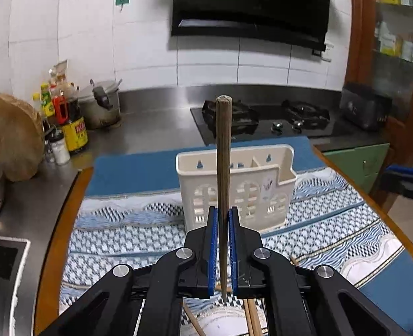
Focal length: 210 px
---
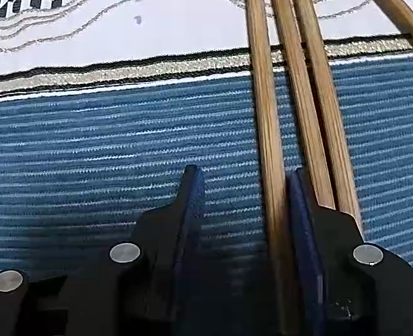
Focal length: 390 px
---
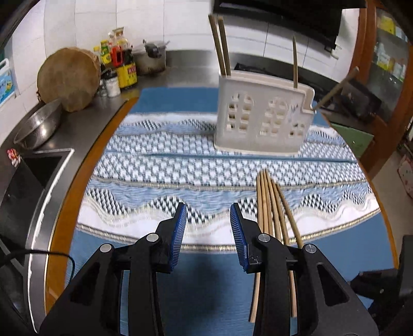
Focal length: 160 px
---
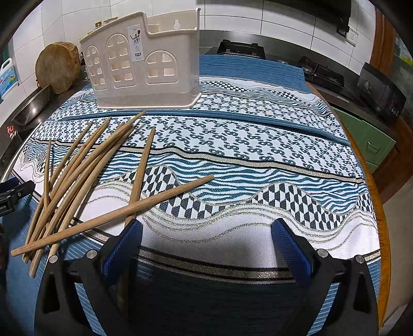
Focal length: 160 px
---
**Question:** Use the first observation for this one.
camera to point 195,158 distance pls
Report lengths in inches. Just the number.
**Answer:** 12.9

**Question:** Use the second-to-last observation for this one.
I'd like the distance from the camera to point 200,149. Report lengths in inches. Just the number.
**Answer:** 12.1

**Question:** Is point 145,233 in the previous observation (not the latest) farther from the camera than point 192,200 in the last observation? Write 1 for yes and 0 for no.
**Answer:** 1

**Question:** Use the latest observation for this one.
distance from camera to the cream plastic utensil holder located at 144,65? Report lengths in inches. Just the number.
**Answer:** 6.0

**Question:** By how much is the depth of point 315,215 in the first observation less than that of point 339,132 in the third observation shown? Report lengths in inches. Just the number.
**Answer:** 10.5

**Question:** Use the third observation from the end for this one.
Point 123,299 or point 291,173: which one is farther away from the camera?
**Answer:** point 291,173

